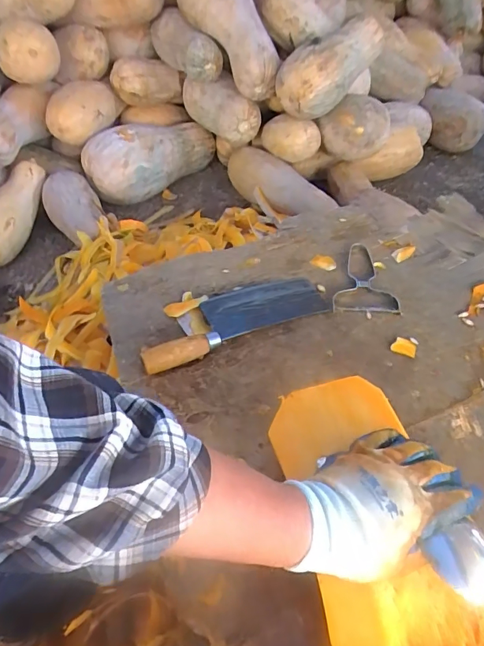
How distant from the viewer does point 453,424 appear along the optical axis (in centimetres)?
49.3

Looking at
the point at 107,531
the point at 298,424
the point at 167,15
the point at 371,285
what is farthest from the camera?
the point at 167,15

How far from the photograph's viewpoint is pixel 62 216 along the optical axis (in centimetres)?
104.7

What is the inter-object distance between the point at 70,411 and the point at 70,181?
1.01m

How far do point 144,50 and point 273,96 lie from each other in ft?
1.29

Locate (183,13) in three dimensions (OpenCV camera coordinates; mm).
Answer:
(-153, -806, 1136)

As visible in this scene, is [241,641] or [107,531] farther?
[241,641]

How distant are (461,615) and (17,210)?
1123 millimetres

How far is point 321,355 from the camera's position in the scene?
1.869 ft

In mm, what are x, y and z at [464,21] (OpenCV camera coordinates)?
(807, -1092, 1580)

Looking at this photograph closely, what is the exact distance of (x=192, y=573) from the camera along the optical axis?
398 mm

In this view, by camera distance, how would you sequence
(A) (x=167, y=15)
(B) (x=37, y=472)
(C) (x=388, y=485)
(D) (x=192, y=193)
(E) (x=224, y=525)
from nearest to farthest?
(B) (x=37, y=472), (E) (x=224, y=525), (C) (x=388, y=485), (A) (x=167, y=15), (D) (x=192, y=193)

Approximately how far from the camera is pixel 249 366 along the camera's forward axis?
561mm

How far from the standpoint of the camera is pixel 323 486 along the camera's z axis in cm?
35.2

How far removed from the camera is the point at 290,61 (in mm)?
1053

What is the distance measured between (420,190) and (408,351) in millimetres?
949

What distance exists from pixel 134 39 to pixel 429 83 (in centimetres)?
108.4

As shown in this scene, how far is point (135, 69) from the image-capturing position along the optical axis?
44.48 inches

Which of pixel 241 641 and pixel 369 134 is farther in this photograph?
pixel 369 134

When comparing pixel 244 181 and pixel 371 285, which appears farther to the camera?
pixel 244 181

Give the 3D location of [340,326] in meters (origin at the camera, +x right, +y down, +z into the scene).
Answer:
(0.136, 0.005, 0.603)

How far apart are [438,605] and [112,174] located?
1071 millimetres

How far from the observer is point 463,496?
342 millimetres
